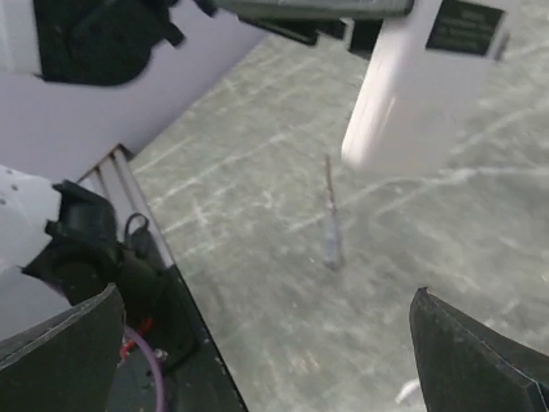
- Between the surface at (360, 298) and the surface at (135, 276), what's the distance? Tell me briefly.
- About 0.221m.
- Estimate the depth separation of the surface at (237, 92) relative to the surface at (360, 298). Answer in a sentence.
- The gap is 0.269m.
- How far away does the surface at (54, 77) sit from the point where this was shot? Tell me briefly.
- About 0.314m.
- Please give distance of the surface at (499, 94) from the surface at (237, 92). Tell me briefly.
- About 0.340m apart.
